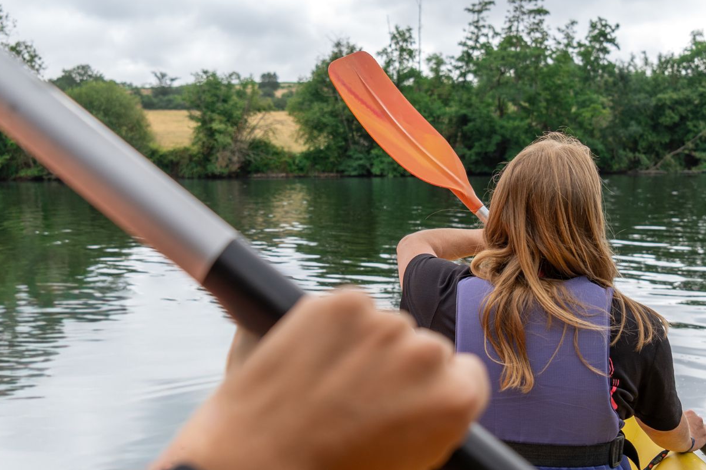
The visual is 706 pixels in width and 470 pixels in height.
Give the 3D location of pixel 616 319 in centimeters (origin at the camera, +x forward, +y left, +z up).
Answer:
(205, -70, -22)

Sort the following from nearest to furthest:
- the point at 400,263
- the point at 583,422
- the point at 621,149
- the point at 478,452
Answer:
the point at 478,452
the point at 583,422
the point at 400,263
the point at 621,149

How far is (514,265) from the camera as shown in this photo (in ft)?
6.81

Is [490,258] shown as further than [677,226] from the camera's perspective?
No

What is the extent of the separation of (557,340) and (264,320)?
147 centimetres

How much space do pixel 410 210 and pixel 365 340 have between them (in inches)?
669

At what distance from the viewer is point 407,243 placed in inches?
107

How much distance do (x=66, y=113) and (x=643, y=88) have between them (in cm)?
3812

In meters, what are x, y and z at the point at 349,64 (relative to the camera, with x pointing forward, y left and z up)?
(3.83, 0.01, 0.80)

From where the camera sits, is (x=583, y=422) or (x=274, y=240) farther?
(x=274, y=240)

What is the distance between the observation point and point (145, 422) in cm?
478

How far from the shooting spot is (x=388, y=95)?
376cm

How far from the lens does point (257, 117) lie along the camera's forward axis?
121 feet

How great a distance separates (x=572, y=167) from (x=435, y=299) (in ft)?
1.78

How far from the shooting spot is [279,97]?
4034 centimetres

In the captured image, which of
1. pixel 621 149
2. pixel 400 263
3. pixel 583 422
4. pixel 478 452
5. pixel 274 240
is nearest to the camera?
pixel 478 452

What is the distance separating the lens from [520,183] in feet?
7.14

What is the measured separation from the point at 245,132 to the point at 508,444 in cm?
3512

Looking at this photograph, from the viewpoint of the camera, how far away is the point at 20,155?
33278 millimetres

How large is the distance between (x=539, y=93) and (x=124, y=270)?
28725 millimetres

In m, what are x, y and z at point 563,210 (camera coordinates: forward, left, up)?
(2.10, -0.56, 0.06)

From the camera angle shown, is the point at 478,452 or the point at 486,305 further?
the point at 486,305

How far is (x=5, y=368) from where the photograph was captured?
5796 millimetres
